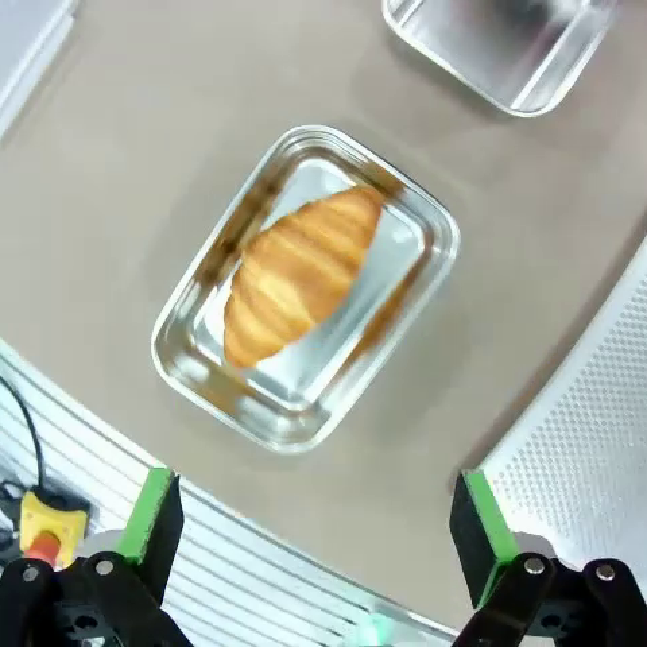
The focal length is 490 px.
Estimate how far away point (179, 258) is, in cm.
33.6
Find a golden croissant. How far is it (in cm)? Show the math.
Location: (298, 270)
Edge pixels: (225, 326), (381, 209)
Span in pixels = √((381 − 225)² + (326 − 209)²) = 195 px
Physical span ≈ 12.5 cm
Depth = focal length × physical span / span in pixels = 490 × 12.5 / 195 = 31.4 cm
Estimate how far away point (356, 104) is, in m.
0.311
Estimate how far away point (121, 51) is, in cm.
30.2
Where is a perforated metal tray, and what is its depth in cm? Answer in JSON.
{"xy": [624, 464], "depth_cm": 36.7}
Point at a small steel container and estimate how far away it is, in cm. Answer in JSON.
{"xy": [289, 401], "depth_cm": 35.0}
